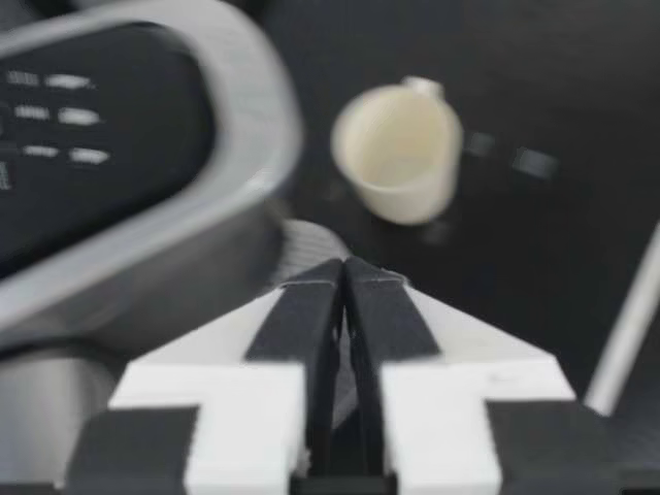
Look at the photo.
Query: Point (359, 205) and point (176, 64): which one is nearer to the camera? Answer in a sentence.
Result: Of point (359, 205) and point (176, 64), the shallower in depth is point (176, 64).
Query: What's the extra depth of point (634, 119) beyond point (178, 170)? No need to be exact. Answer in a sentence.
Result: The distance from the camera to point (634, 119) exceeds that to point (178, 170) by 0.27 meters.
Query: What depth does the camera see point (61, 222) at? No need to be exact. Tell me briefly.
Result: Judging by eye, point (61, 222) is 0.20 meters from the camera.
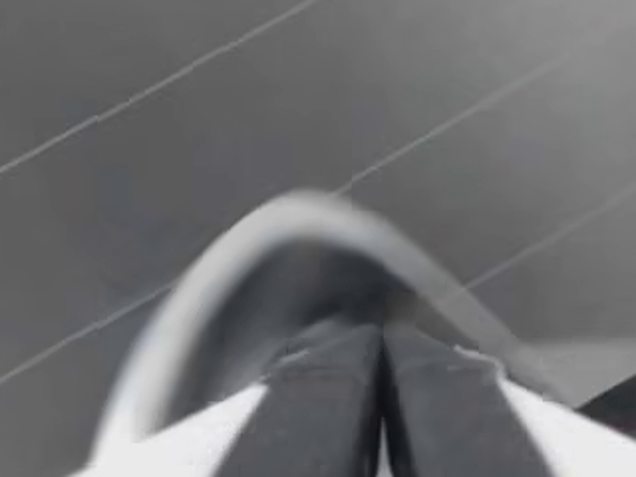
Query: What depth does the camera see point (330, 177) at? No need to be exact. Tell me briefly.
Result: Judging by eye, point (330, 177) is 0.35 meters from the camera.
